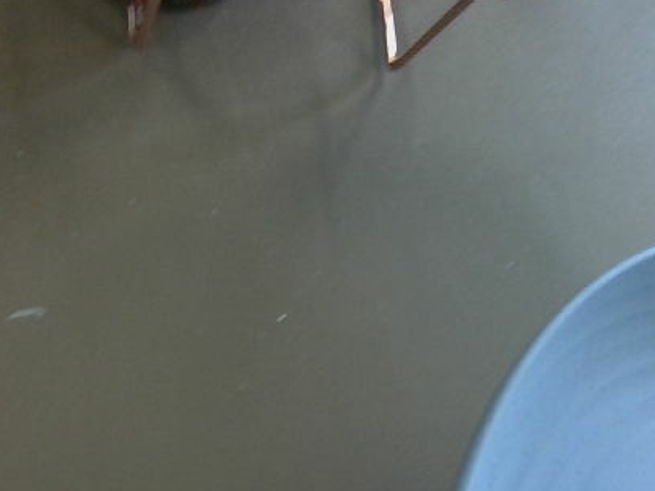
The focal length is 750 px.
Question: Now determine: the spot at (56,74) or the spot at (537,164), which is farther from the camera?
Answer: spot at (537,164)

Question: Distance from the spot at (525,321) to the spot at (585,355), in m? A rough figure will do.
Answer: 0.13

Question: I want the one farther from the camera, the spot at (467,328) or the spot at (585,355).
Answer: spot at (467,328)

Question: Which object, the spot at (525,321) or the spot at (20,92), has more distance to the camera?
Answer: spot at (525,321)

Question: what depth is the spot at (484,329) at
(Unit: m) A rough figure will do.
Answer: 0.32

